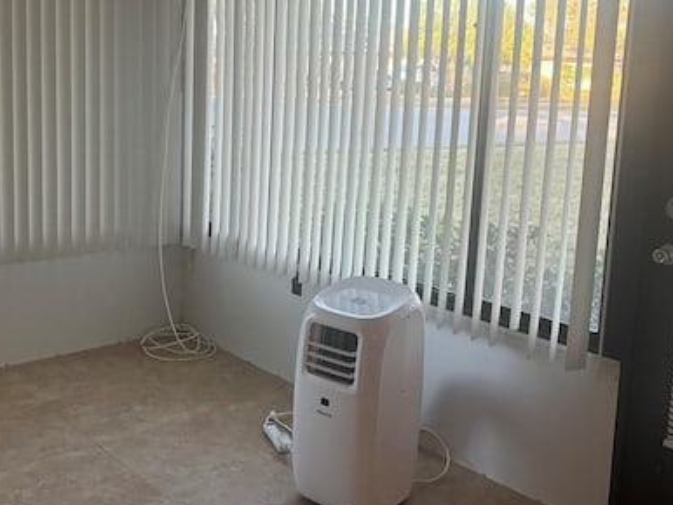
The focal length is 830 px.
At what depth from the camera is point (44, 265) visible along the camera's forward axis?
13.0 ft

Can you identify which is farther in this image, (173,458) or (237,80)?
(237,80)

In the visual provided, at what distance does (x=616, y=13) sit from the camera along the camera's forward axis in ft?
8.16

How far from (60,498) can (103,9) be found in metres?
2.25

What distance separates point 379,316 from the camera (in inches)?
105

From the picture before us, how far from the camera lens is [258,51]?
374 centimetres

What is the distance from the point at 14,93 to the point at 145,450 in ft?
5.59

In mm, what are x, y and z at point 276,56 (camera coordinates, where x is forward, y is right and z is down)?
(3634, -268, -874)

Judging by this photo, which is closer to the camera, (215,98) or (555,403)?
(555,403)

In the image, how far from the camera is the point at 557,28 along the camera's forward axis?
8.63 ft

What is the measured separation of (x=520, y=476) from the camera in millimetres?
3030

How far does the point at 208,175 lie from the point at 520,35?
1956mm

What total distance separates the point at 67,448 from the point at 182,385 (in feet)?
2.47

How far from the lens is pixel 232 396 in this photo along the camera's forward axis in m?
3.72

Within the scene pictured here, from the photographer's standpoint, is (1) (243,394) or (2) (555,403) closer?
(2) (555,403)

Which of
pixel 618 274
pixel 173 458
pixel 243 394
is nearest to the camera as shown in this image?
pixel 618 274

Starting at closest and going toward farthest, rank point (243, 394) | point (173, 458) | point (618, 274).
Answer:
point (618, 274) → point (173, 458) → point (243, 394)

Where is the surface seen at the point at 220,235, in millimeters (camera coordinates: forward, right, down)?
(4135, -584, -83)

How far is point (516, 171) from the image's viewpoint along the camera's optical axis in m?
2.81

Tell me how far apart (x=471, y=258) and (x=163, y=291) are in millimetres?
2035

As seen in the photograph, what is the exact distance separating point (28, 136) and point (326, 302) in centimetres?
180

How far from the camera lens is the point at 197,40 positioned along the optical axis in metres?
4.10

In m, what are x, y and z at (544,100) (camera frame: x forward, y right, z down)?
(2.70, 0.66, -0.49)
